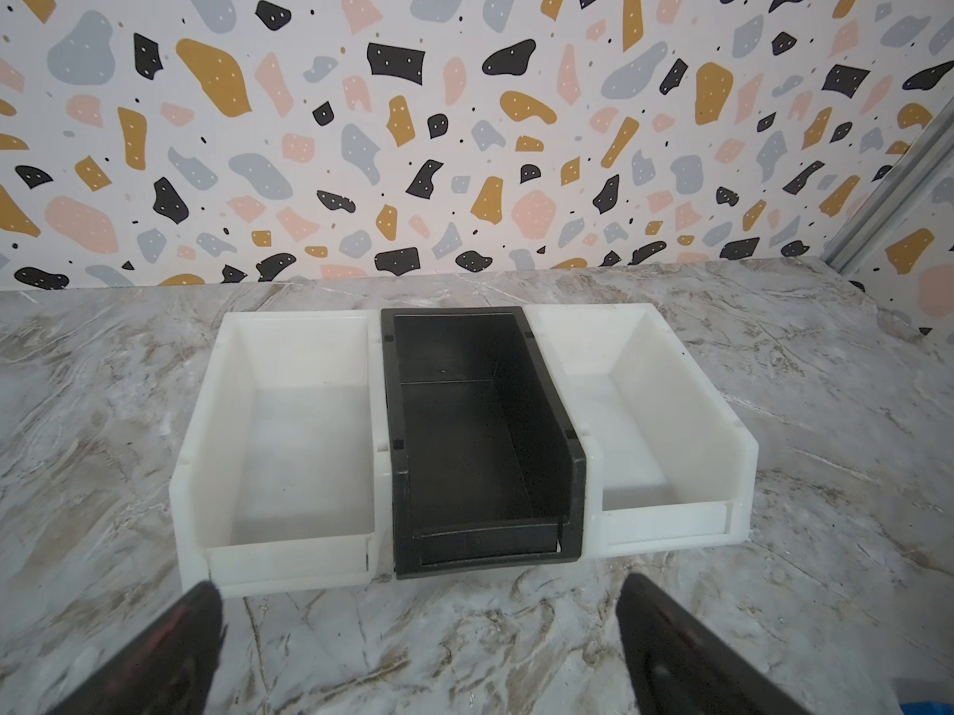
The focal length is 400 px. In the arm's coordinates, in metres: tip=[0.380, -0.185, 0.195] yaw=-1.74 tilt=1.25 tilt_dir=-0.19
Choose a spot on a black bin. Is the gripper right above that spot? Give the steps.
Black bin: pixel (576, 471)
Going straight down, the gripper lands: below the picture
Offset right in the picture ≈ 0.108 m
Offset up in the picture ≈ 0.104 m
Picture right, in the arm's axes = (cos(yaw), sin(yaw)) = (cos(-1.74), sin(-1.74)) = (-0.168, -0.986)
Picture up, in the arm's axes = (-sin(yaw), cos(yaw)) = (0.986, -0.168)
Move = offset right × picture right + offset up × picture up = 0.108 × (-0.168, -0.986) + 0.104 × (0.986, -0.168) = (0.084, -0.124) m
Goal = tip + move = (0.380, -0.185) + (0.084, -0.124) = (0.464, -0.309) m
Length of the move = √(0.084² + (-0.124)²) = 0.150 m
Lined up (within 0.02 m)? 0.150 ≥ 0.02, so no
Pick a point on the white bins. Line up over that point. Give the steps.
White bins: pixel (191, 494)
Going straight down, the gripper lands: below the picture
Offset right in the picture ≈ -0.116 m
Offset up in the picture ≈ 0.086 m
Picture right, in the arm's axes = (cos(yaw), sin(yaw)) = (cos(-1.74), sin(-1.74)) = (-0.168, -0.986)
Picture up, in the arm's axes = (-sin(yaw), cos(yaw)) = (0.986, -0.168)
Move = offset right × picture right + offset up × picture up = -0.116 × (-0.168, -0.986) + 0.086 × (0.986, -0.168) = (0.104, 0.100) m
Goal = tip + move = (0.380, -0.185) + (0.104, 0.100) = (0.484, -0.085) m
Length of the move = √(0.104² + 0.100²) = 0.144 m
Lined up already (within 0.02 m)? 0.144 ≥ 0.02, so no
